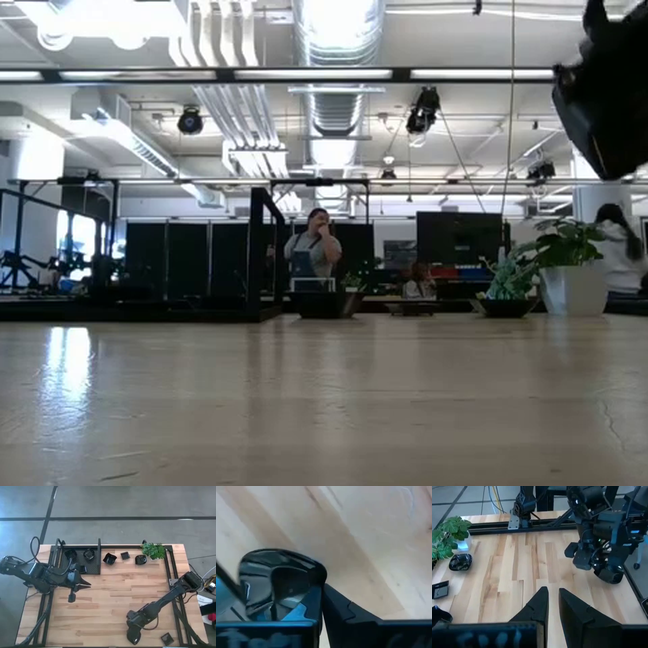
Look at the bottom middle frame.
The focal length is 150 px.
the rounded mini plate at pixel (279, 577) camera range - 12.1 centimeters.
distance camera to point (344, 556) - 11.3 centimeters.
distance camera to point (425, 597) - 11.0 centimeters.
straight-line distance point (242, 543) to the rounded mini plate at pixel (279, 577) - 5.6 centimeters.
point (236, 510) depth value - 12.2 centimeters.
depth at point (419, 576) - 10.5 centimeters.
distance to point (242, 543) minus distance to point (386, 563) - 3.0 centimeters.
